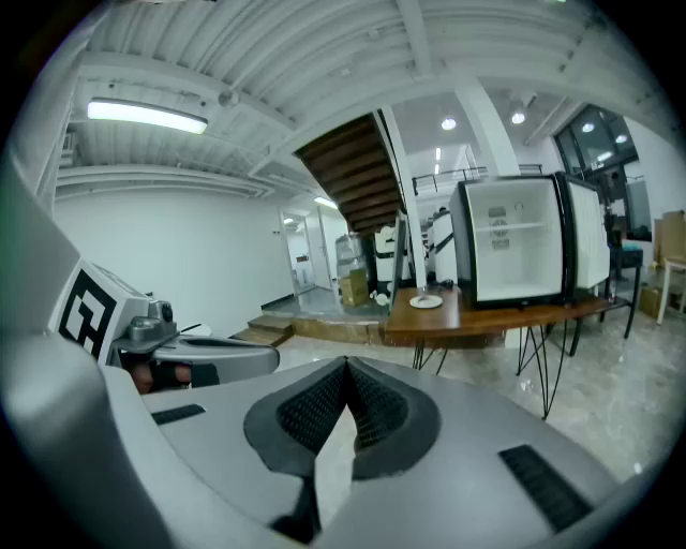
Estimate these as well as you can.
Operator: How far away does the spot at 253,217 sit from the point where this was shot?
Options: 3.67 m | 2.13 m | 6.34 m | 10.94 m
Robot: 3.67 m
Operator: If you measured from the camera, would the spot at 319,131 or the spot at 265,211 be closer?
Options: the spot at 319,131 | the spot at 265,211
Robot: the spot at 319,131
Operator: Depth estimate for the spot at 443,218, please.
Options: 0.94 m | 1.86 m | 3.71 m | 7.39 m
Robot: 1.86 m
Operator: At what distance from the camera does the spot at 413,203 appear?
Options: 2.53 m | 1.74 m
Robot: 1.74 m
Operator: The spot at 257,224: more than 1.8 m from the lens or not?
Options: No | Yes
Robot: Yes
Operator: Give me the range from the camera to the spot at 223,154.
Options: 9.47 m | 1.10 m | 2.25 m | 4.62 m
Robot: 2.25 m
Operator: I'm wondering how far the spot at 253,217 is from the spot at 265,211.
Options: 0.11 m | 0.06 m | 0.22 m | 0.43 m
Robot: 0.43 m
